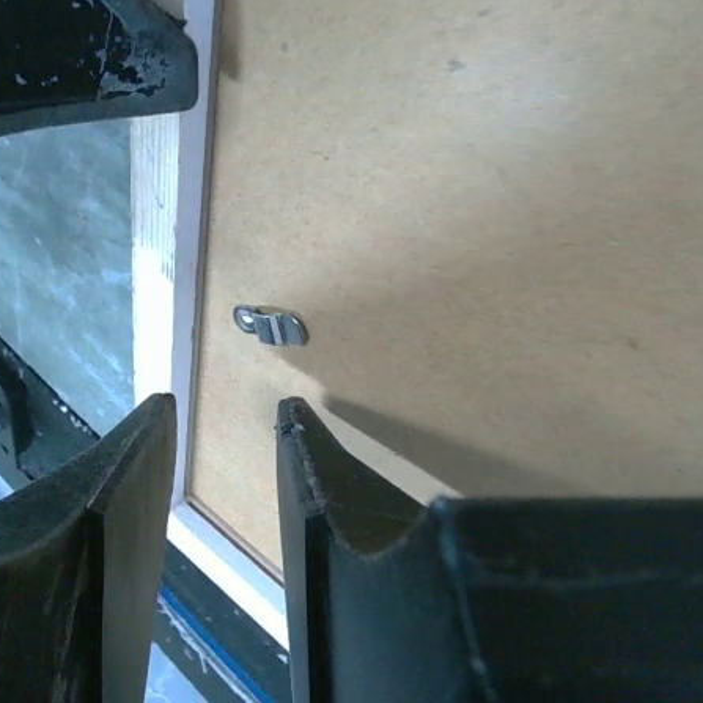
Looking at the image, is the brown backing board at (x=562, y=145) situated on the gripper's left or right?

For alignment with the brown backing board at (x=562, y=145), the direction of travel is right.

